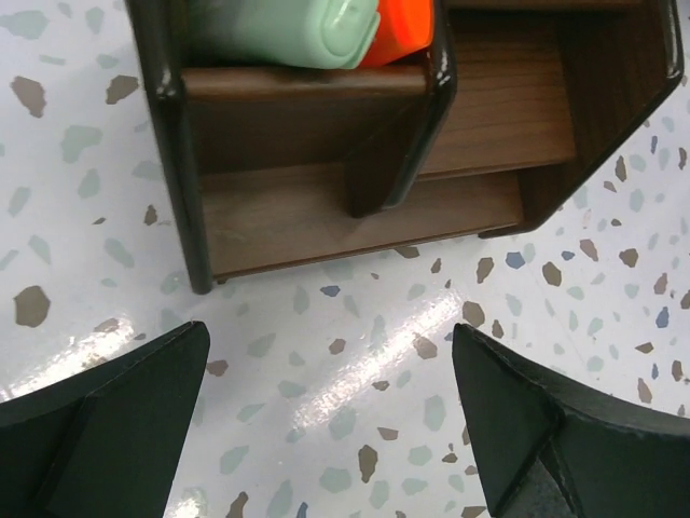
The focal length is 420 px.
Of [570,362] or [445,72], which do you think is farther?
[570,362]

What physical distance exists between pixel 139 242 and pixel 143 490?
0.458 feet

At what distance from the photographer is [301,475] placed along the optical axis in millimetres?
226

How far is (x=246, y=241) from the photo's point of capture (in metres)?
0.185

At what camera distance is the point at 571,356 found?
11.52 inches

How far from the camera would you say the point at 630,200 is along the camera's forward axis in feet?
1.066

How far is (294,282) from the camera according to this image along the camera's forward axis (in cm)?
23.5

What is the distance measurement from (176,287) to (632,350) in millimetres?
320

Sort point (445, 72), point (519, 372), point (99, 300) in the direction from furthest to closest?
point (99, 300) > point (445, 72) > point (519, 372)

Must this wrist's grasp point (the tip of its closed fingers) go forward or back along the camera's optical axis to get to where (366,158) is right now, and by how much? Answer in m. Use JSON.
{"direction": "forward", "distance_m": 0.023}

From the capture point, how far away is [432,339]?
0.259m

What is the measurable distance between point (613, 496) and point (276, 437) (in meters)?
0.191

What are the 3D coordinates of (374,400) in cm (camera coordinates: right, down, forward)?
(1.3, 8.0, 24.3)

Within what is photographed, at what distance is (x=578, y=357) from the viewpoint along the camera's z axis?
294 mm

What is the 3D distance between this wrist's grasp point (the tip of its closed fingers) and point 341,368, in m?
0.097

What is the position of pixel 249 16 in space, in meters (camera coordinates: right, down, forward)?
(-0.027, -0.064, 0.108)

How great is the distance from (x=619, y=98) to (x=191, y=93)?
162 millimetres

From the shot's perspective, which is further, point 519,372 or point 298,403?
point 298,403

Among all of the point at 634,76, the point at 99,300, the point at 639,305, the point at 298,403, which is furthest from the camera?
the point at 639,305

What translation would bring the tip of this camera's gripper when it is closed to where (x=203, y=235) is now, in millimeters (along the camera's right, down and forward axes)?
(-43, -34, -4)

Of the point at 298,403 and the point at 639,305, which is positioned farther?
the point at 639,305

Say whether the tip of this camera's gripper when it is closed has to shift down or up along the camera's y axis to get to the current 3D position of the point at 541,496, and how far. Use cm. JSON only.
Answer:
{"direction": "down", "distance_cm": 2.1}

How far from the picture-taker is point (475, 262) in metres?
0.274

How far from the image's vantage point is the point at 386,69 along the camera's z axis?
0.119m

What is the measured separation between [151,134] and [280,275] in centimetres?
10.0

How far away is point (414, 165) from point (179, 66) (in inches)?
3.15

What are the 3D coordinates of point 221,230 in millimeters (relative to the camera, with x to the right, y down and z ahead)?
(-56, -14, 181)
